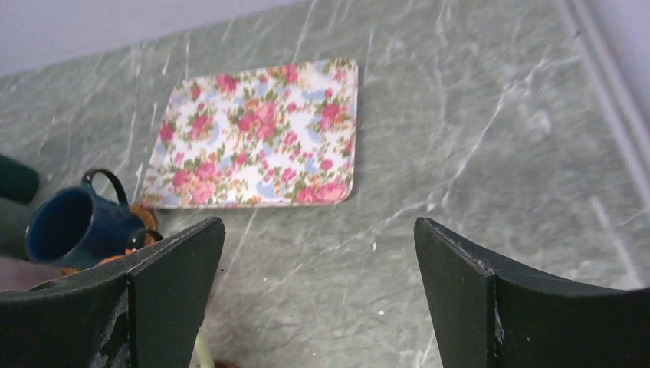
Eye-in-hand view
Compute the depth of the navy cup in camera coordinates. Give it in cm.
=> 40.8 centimetres
State the lateral offset of the navy cup with respect to the gripper tips. Give it in cm.
=> 31.4 centimetres left
